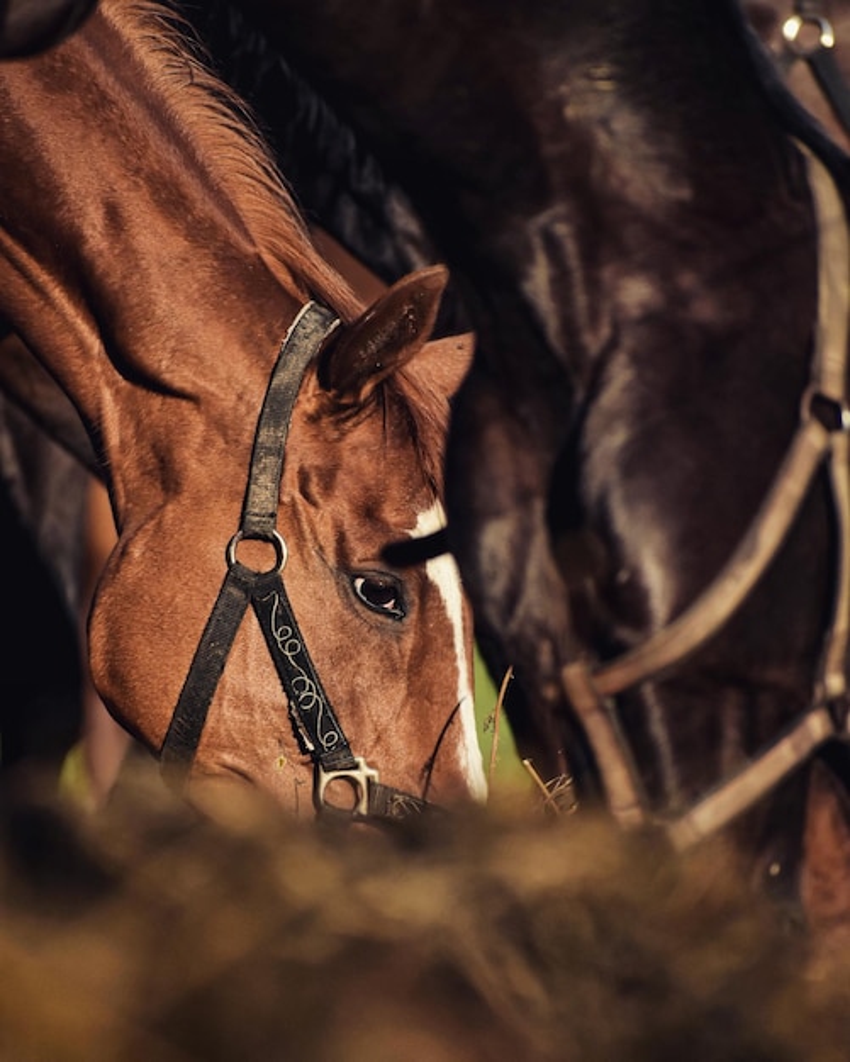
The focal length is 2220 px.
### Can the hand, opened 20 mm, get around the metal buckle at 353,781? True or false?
False

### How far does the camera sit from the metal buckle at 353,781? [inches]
69.4 in

